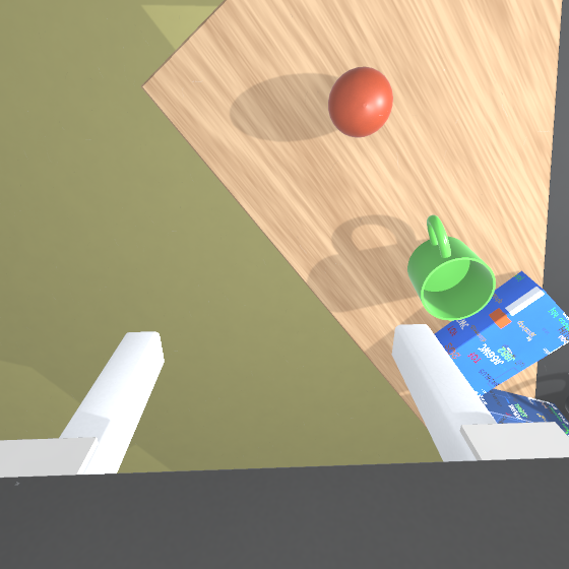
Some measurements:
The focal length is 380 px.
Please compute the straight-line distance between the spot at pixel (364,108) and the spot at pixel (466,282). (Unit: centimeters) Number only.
23.6
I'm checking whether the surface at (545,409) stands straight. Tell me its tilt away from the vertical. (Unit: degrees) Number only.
0
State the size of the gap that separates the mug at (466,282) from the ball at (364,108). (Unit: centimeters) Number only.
10.1
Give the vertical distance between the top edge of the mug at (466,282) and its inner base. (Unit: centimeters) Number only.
5.7
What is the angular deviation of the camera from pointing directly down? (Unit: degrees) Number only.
29
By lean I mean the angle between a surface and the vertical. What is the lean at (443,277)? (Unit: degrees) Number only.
90
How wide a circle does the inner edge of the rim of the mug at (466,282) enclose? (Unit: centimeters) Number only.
6.9
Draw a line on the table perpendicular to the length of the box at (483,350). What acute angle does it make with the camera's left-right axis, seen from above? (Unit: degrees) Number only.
38
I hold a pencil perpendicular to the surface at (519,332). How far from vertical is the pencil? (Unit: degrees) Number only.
0
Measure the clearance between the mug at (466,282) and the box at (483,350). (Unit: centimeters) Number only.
3.8
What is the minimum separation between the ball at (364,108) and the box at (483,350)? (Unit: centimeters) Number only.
24.3
